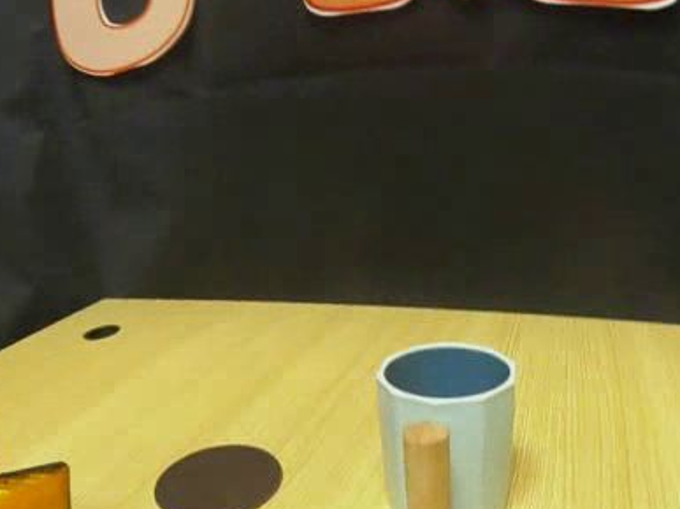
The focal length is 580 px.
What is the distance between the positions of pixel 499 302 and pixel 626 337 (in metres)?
0.167

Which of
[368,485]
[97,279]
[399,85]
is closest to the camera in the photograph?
[368,485]

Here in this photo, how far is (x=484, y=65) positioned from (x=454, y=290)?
30.4cm

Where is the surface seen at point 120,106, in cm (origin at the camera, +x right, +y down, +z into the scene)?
(-32.0, -26.0, 76.2)

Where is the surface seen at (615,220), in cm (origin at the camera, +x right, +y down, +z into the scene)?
(29.1, -5.4, 55.7)

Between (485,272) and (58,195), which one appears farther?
(58,195)

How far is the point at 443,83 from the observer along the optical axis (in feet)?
1.903

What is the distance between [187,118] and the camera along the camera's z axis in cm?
72.5

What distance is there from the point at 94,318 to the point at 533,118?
2.231 ft

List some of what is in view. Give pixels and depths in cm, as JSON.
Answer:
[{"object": "cup", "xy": [462, 422], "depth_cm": 24.7}]

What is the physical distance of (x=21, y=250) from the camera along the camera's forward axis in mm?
867

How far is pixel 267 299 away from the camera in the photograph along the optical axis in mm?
789

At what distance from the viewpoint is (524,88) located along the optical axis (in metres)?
0.545

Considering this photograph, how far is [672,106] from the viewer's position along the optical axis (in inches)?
18.99

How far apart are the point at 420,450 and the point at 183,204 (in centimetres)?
64.5

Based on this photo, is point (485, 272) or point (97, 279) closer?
point (485, 272)

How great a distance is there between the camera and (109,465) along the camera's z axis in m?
0.372

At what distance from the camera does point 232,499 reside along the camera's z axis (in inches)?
12.58
